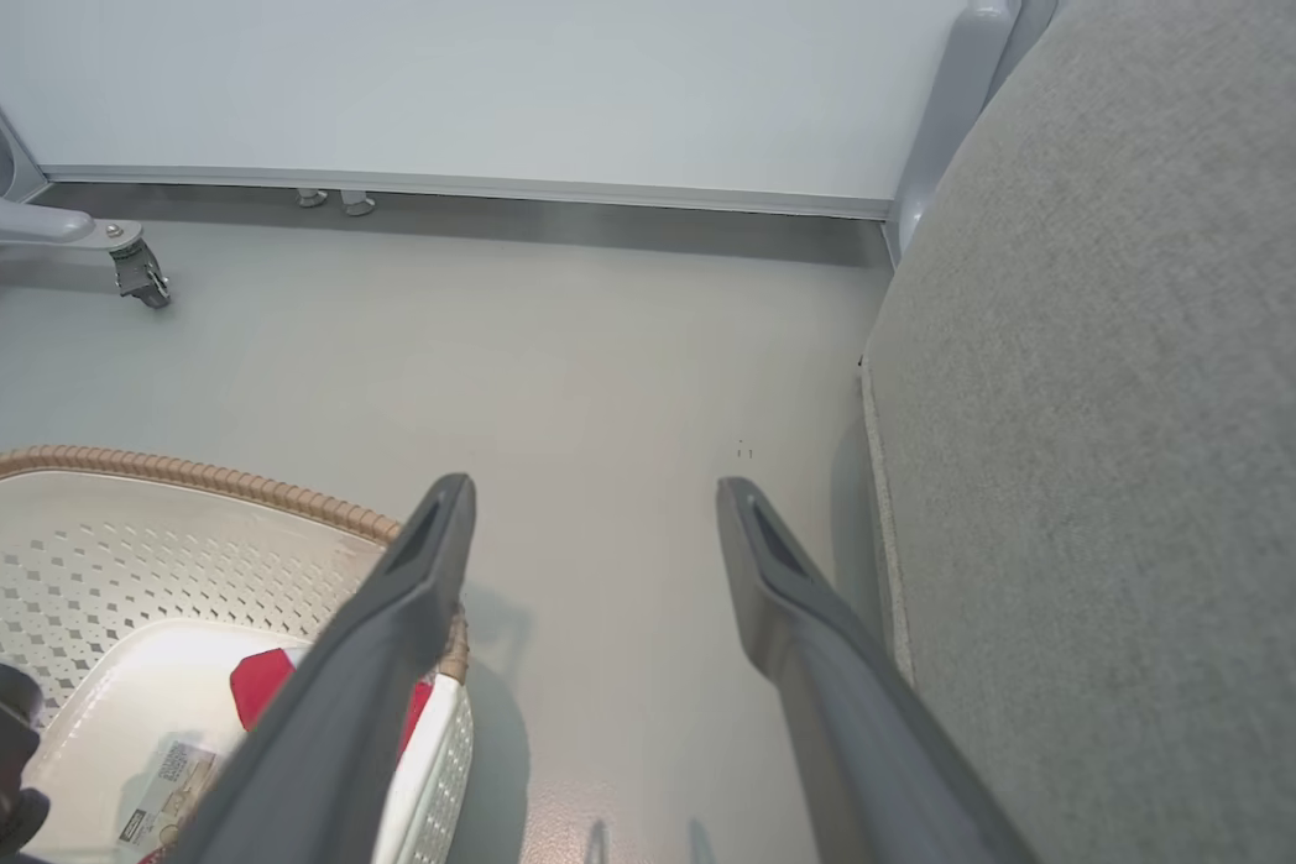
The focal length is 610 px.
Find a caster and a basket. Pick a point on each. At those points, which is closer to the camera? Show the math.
Caster: pixel (142, 282), depth ≈ 58.5 cm
Basket: pixel (104, 566), depth ≈ 33.5 cm
Compare the depths: 33.5 < 58.5
Closer: basket
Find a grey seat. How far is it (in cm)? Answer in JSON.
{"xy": [1114, 354], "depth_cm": 15.1}
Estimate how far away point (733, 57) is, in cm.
48.2
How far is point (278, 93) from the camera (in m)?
0.571
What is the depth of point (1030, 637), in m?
0.162
